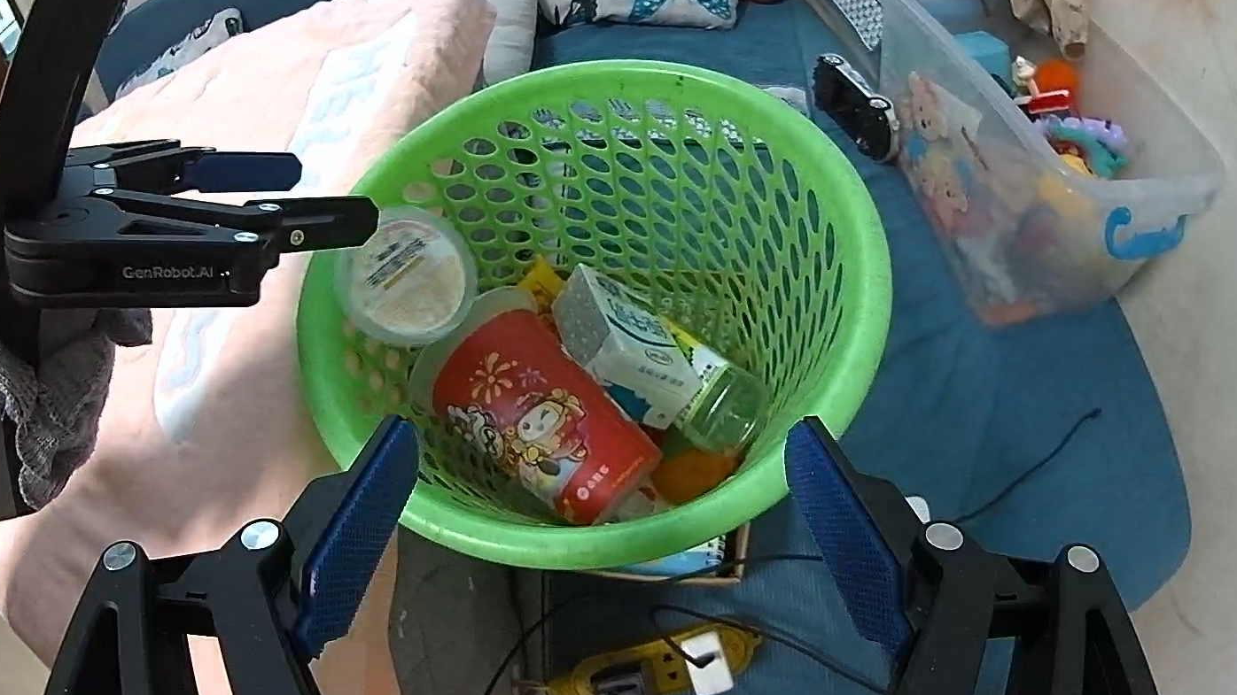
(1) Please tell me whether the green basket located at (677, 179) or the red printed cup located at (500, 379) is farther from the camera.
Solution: The green basket.
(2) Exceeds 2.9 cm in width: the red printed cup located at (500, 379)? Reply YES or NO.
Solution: YES.
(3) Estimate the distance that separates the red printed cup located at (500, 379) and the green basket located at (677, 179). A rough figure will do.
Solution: 17 cm.
